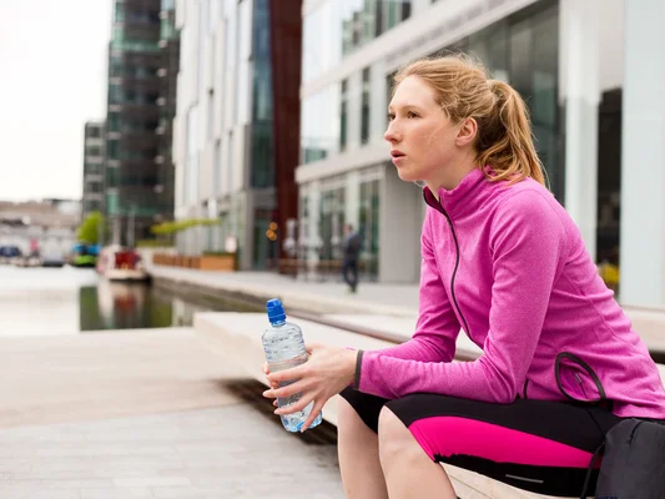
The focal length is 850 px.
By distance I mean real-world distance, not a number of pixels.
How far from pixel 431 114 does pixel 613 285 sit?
11.3m

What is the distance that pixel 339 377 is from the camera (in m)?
1.85

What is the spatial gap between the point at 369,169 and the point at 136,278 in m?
15.9

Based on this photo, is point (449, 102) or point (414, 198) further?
point (414, 198)

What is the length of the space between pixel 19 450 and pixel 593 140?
11.2 metres

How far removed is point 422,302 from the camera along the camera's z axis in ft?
7.67

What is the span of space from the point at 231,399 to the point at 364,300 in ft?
31.1

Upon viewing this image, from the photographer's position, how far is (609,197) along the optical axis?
1281 cm

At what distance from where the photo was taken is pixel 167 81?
244ft

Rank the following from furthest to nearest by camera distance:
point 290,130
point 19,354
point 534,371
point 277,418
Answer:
point 290,130 → point 19,354 → point 277,418 → point 534,371

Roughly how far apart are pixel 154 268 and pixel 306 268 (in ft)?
63.4

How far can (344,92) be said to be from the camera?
28.3 metres

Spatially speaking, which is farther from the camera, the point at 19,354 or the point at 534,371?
the point at 19,354

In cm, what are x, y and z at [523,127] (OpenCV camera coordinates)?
(48, -30, 210)

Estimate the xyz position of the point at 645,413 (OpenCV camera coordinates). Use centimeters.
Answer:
(66, 34, 177)

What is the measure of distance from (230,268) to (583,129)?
100ft

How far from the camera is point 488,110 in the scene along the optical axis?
2.05 meters

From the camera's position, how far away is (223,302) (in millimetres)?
21228

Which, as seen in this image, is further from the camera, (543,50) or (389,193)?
(389,193)

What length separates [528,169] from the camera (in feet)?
6.76

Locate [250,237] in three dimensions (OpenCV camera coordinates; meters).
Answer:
(-4.21, -0.61, 43.44)

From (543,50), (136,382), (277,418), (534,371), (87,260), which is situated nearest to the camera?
(534,371)

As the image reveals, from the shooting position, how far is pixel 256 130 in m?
43.8
